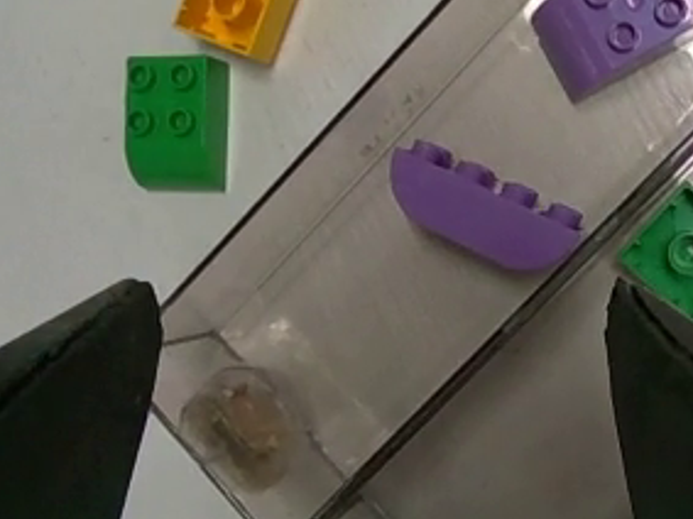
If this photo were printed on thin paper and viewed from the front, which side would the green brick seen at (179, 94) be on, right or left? left
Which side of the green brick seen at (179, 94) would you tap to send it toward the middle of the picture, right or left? left
